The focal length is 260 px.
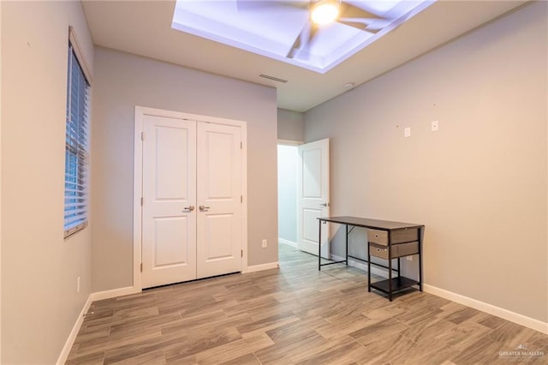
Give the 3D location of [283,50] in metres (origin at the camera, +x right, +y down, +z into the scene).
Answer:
(0.12, -1.66, 3.21)

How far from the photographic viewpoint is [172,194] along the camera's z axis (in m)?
3.16

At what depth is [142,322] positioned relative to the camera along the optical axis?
7.44 feet

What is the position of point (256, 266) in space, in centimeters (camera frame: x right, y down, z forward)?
(-25, 122, 370)

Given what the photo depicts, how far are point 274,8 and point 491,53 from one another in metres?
2.11

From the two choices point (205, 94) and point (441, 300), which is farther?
point (205, 94)

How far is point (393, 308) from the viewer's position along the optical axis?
2.53m

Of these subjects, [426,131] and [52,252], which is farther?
[426,131]

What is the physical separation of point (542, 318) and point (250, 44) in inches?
149

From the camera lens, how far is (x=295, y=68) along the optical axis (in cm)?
334

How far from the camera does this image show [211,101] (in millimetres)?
3449

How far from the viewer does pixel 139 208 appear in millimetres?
2947

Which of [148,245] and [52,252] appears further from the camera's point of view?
[148,245]

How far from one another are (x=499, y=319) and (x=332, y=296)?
1.47m

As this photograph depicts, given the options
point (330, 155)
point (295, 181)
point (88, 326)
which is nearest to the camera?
point (88, 326)

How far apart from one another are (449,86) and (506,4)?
29.4 inches

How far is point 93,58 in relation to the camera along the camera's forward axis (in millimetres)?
2764

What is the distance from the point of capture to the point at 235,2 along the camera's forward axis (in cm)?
247

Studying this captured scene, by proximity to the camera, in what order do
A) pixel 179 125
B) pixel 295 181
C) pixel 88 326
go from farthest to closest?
pixel 295 181 > pixel 179 125 > pixel 88 326

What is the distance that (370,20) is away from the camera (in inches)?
104

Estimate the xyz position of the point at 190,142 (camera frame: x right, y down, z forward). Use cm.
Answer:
(-107, -51, 328)

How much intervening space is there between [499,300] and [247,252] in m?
2.77

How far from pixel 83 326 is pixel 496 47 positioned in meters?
4.46
